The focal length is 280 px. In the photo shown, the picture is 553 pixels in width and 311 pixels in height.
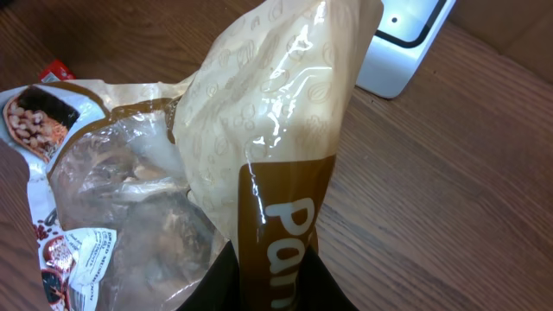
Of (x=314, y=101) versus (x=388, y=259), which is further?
(x=388, y=259)

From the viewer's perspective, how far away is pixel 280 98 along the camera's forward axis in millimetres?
70

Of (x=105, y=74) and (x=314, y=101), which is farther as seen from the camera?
(x=105, y=74)

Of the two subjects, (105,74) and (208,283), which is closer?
(208,283)

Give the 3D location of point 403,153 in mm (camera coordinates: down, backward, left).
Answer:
(-1, -307, -143)

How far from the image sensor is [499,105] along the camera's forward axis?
314 millimetres

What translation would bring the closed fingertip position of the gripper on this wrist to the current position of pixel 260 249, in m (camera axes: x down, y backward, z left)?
(-0.012, 0.026, 0.003)

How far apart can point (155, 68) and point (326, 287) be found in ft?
1.207

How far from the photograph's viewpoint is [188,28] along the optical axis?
37.5 cm

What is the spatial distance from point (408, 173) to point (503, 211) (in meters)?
0.099

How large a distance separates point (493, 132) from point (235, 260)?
34.3 cm

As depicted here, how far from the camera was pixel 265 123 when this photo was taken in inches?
2.75

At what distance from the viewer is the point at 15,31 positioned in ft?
1.292

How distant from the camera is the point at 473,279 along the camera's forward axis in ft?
0.877

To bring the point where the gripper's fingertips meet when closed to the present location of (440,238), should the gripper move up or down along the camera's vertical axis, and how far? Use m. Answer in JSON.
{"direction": "down", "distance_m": 0.049}

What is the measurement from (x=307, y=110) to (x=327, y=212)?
243 mm

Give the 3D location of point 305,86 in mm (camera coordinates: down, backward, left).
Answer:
(-17, -69, -8)

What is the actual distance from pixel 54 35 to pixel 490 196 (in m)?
0.578

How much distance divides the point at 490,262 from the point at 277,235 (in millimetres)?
304

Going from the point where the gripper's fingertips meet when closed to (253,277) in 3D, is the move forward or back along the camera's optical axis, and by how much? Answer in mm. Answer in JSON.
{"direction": "back", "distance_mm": 23}

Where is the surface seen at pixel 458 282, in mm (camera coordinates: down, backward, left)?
(123, -268, -178)

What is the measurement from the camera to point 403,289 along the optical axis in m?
0.269

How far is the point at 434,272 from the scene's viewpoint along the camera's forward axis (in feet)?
0.891

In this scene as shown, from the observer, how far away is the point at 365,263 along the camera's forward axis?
27.8 cm

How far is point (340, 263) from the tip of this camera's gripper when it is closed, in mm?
210

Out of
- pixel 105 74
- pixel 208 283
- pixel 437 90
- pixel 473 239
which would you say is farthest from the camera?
pixel 105 74

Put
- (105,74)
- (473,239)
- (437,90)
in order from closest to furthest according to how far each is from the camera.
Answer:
(473,239), (437,90), (105,74)
